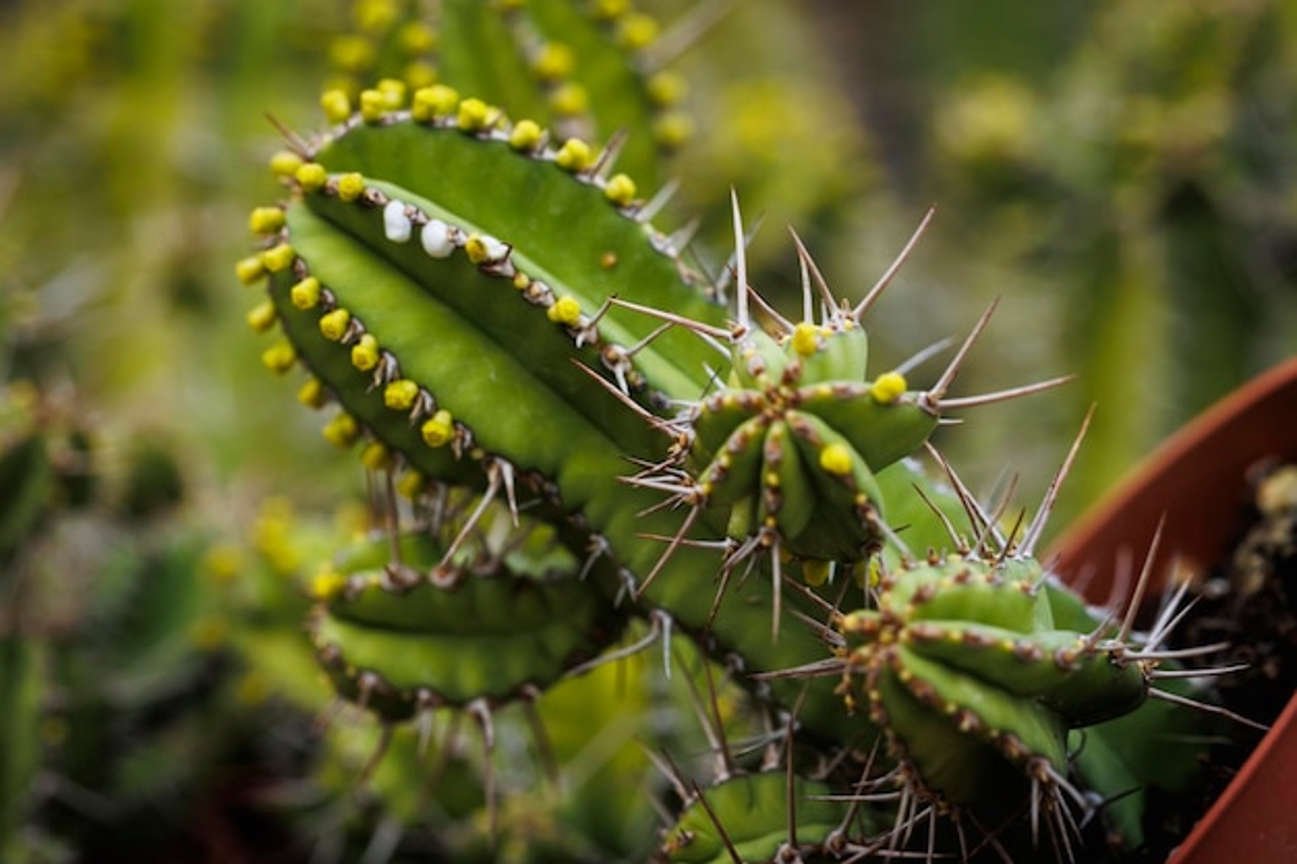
How far does the surface at (908, 720) lie from the point of view of this shot? No need to be exact. Spell it out. -> Two hundred eighty-five millimetres.
In this picture, how far from the camera is the cactus segment at (475, 301)? No need to be exact. Spell it out. -> Three hundred twenty-five millimetres.
Tell me how far into the scene the surface at (1092, 659) sits, measured from the camera. No need to be exact. Spell it out. -> Two hundred ninety-seven millimetres.
distance camera the surface at (1184, 630)
No need to be exact. Spell it out. -> Three hundred sixty-seven millimetres.
What is the depth value of the surface at (630, 558)? No need to be exact. Spell it out. -> Three hundred thirty-two millimetres.
What's the as-the-crow-flies distance from the surface at (1092, 659) to the cactus segment at (475, 301)? No need to be exact. Spell it out. -> One hundred nine millimetres.
Work out how far the surface at (630, 558) is from the surface at (908, 720). No need to be exact. Spell it out. -> Sixty-four millimetres.
